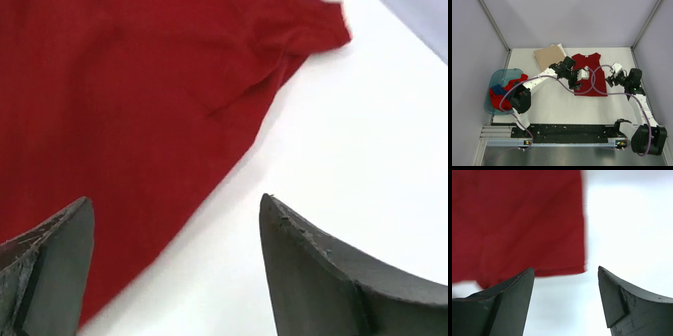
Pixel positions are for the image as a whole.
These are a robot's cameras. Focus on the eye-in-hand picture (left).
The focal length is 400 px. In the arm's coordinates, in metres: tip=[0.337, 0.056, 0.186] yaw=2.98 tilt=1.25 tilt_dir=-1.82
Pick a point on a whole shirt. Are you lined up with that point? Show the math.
Whole shirt: at (96, 80)
Spot straight below the gripper: (123, 255)
Error right in the image ≈ -0.031 m
Error up in the image ≈ 0.136 m
Image right, in the arm's axes = (cos(yaw), sin(yaw)) = (cos(2.98), sin(2.98)) = (-0.987, 0.161)
Image up, in the arm's axes = (-sin(yaw), cos(yaw)) = (-0.161, -0.987)
Move = error right · image right + error up · image up = -0.031 · (-0.987, 0.161) + 0.136 · (-0.161, -0.987) = (0.009, -0.139) m
New position = tip + move = (0.337, 0.056) + (0.009, -0.139) = (0.346, -0.083) m
Distance to move = √(0.009² + (-0.139)²) = 0.139 m
Lined up (within 0.02 m)? 0.139 ≥ 0.02, so no
